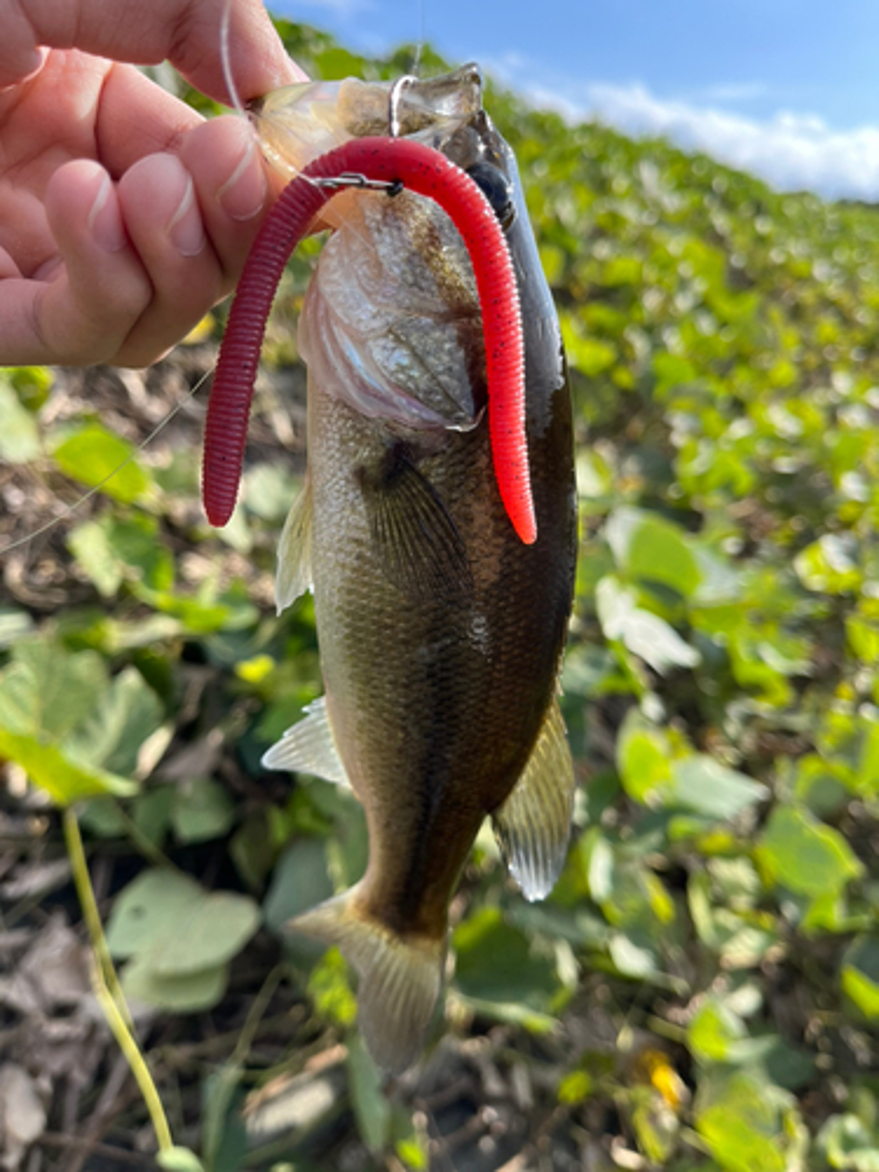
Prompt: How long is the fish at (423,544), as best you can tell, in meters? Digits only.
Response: 0.229

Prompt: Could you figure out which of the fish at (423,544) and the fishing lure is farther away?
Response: fish

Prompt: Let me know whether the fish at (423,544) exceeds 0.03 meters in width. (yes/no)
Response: yes

